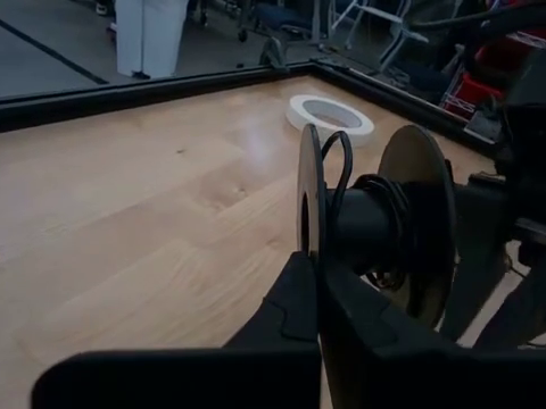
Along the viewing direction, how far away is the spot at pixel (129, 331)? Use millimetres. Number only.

185

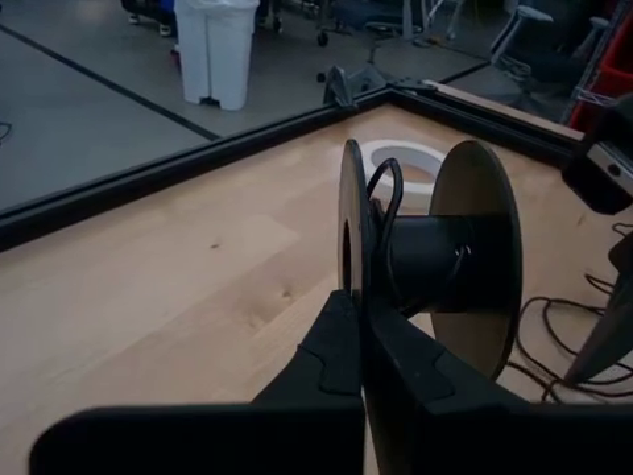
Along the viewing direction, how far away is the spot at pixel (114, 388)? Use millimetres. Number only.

223

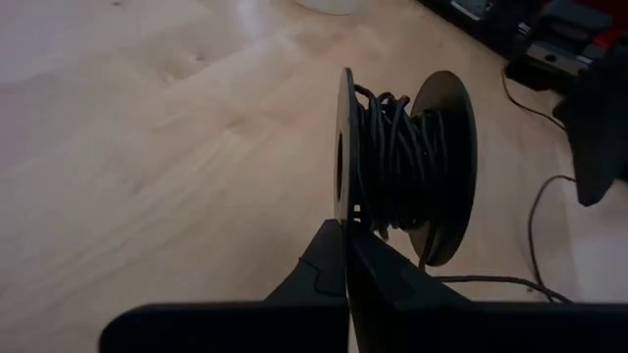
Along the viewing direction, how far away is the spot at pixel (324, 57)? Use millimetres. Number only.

285

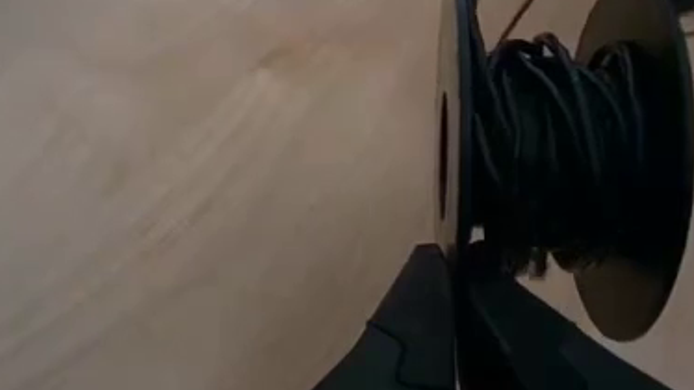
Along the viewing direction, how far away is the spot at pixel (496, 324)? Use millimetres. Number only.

75

